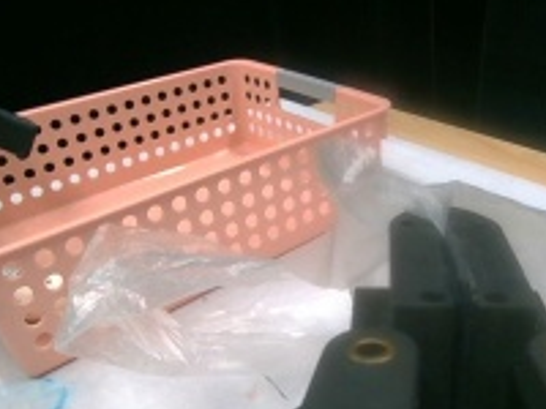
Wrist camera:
Input: Farther one, the basket seen at x=154, y=159 or the surface at x=541, y=197?
Output: the basket seen at x=154, y=159
Input: The surface at x=116, y=184 vs the surface at x=479, y=402: is the first one farther from the camera? (Y/N)
Output: Y
Input: What is the direct line distance between the surface at x=530, y=50 and the basket seen at x=154, y=159? No need to be exact.
Output: about 126cm
Input: What is the depth value of the surface at x=42, y=407? No need to be exact.
Output: about 32cm
Input: Please tell me whether the surface at x=530, y=50 or the surface at x=83, y=69 is farther from the camera.
Output: the surface at x=530, y=50
